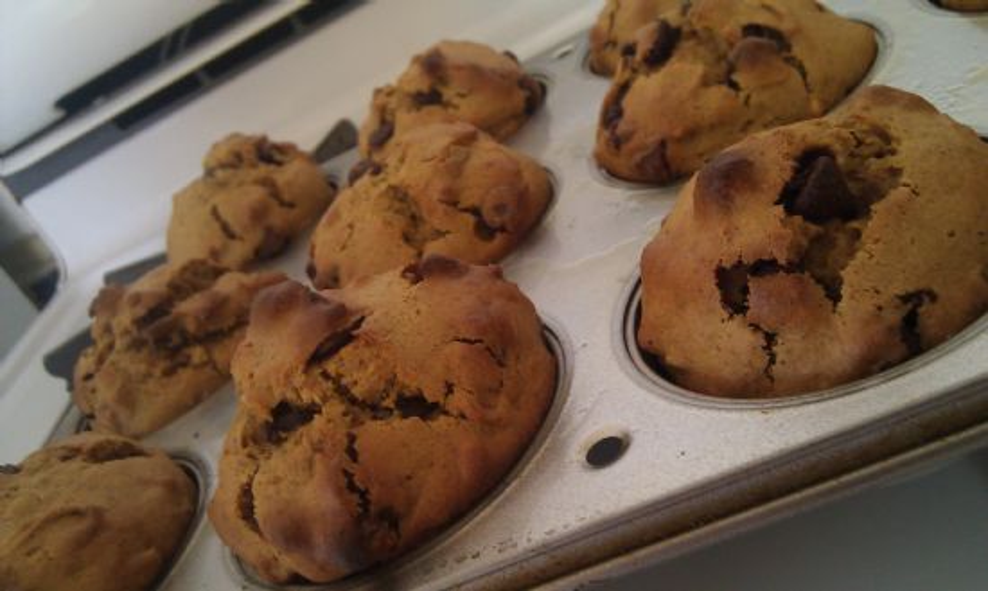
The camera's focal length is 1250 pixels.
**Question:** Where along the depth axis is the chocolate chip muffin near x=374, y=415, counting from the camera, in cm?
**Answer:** 21cm

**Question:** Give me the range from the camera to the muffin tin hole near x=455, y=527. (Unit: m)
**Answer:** 0.21m

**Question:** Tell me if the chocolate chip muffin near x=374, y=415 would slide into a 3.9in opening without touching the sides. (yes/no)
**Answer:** yes

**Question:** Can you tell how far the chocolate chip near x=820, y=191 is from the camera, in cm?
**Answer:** 20cm

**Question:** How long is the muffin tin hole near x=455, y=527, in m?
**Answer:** 0.07m

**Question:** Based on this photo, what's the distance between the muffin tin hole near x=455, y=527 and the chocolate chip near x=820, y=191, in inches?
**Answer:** 3in

